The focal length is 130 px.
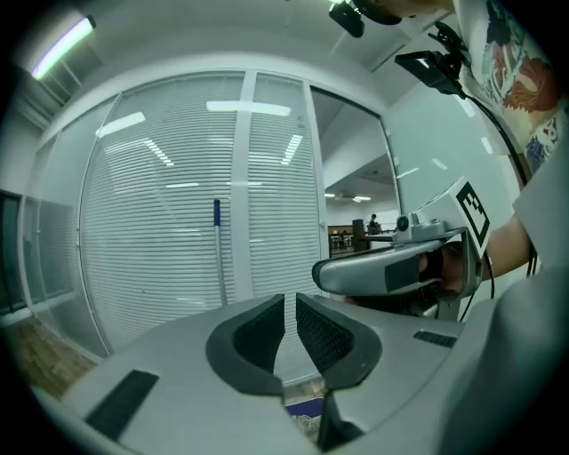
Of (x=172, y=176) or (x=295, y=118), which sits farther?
(x=295, y=118)

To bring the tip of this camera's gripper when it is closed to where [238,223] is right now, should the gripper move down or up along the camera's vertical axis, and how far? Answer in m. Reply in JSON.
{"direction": "up", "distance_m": 0.073}

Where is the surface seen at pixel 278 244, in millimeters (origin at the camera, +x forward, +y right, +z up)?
(710, -42, -93)

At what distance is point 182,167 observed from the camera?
580mm

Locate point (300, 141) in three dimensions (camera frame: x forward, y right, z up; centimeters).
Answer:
(77.3, 8.6, 55.0)

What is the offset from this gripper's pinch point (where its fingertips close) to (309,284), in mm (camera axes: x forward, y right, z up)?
(641, 129, -287)

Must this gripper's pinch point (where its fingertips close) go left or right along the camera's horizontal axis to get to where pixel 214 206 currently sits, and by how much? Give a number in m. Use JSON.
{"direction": "left", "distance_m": 0.340}

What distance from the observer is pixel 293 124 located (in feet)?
2.51

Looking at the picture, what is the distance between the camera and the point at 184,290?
55.5 cm

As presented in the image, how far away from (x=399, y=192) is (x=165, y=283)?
197.2 centimetres

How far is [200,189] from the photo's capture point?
23.80 inches

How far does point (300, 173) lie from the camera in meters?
0.76

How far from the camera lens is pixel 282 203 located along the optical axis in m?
0.72

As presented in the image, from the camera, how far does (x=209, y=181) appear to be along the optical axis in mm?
617

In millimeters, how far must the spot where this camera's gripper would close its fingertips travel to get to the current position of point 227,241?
602

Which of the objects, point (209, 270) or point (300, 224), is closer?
point (209, 270)

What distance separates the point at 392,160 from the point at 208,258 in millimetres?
1795

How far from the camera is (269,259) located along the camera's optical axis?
2.270 feet

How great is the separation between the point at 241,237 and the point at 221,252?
0.404ft

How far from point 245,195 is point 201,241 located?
0.32 meters

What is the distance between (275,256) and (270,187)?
0.38m

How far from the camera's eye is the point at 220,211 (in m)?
0.63

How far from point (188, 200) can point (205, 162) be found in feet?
0.73

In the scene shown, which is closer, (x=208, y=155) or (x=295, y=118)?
(x=208, y=155)

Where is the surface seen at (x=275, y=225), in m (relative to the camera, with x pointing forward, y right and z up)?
(0.708, -0.061, 0.011)
